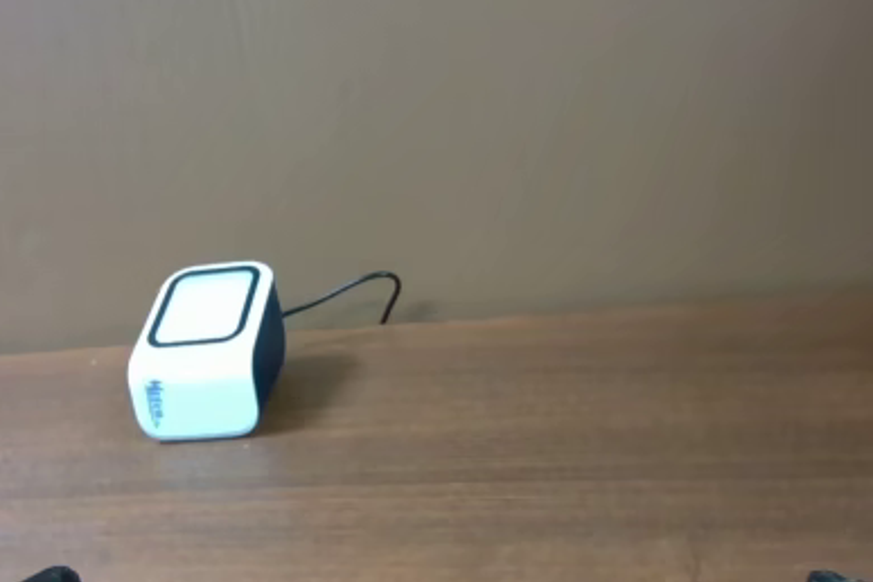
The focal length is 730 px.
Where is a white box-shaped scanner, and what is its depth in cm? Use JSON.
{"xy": [206, 362], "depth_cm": 48.8}
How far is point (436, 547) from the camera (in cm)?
38.1
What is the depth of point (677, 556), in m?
0.353
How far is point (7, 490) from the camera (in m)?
0.481
